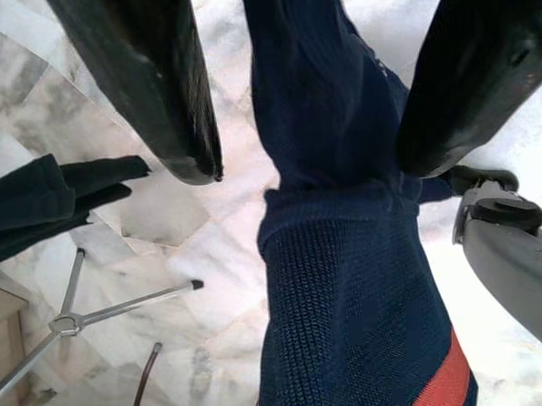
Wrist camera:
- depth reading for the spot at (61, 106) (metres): 1.014
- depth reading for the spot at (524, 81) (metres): 0.060
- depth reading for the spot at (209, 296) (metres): 1.070
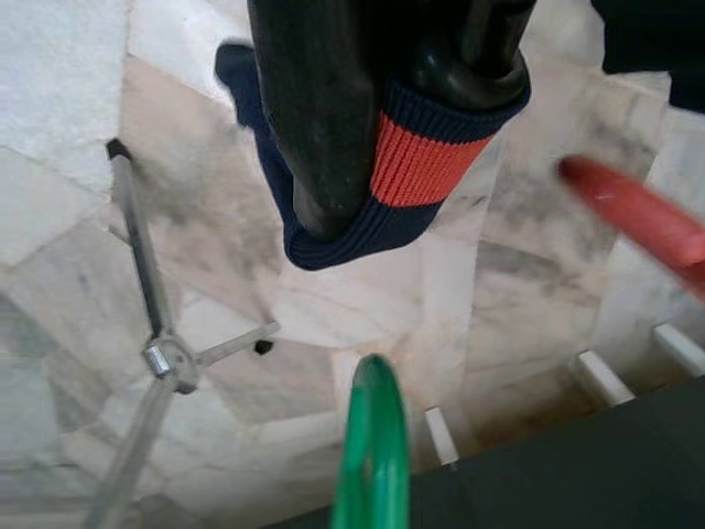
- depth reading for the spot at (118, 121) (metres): 0.639
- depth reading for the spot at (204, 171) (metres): 0.694
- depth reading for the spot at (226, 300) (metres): 0.825
